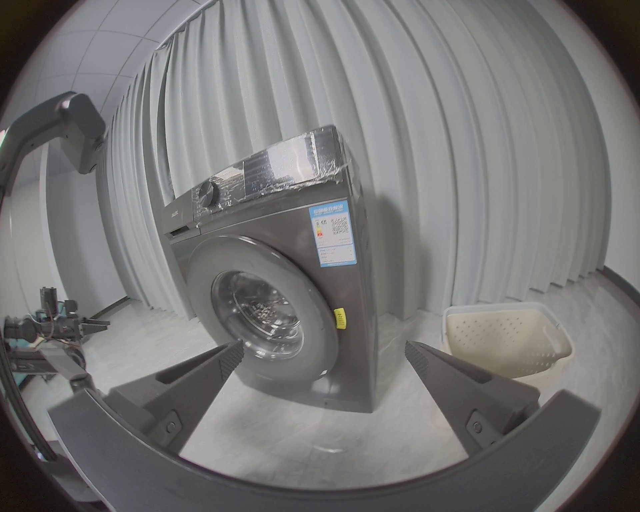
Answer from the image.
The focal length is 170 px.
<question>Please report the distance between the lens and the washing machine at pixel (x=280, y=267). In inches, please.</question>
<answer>Approximately 13.8 inches.</answer>
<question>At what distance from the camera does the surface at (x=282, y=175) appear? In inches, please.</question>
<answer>11.0 inches.</answer>
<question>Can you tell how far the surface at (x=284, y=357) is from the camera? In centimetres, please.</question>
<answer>I'd estimate 47.2 centimetres.</answer>
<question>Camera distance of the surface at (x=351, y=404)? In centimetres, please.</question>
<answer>That's 47.4 centimetres.</answer>
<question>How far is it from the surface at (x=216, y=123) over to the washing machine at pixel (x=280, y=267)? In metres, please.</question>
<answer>Best guess: 1.142 metres.</answer>
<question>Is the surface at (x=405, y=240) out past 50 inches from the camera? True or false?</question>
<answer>false</answer>
